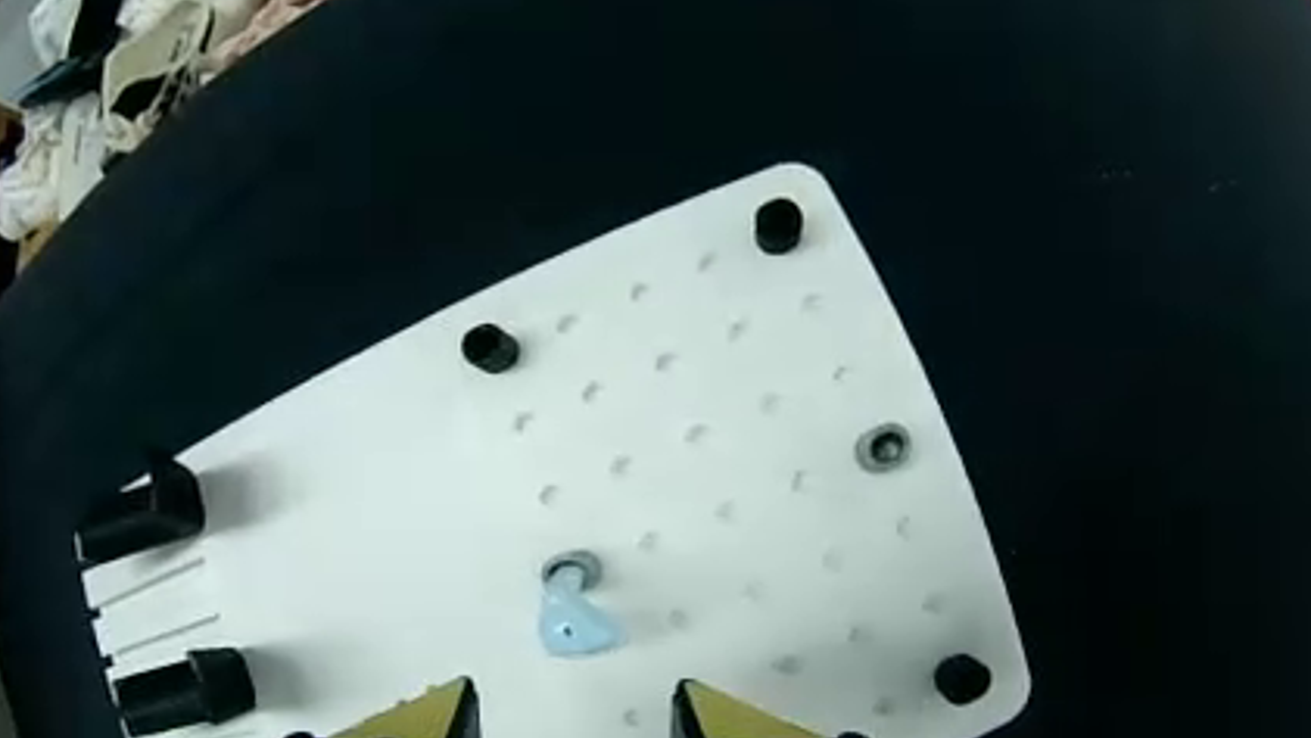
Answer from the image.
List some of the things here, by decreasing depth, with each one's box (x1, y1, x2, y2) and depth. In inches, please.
white sneaker: [100, 0, 212, 153]; 18.6 in
light blue plastic piece: [539, 561, 623, 657]; 5.1 in

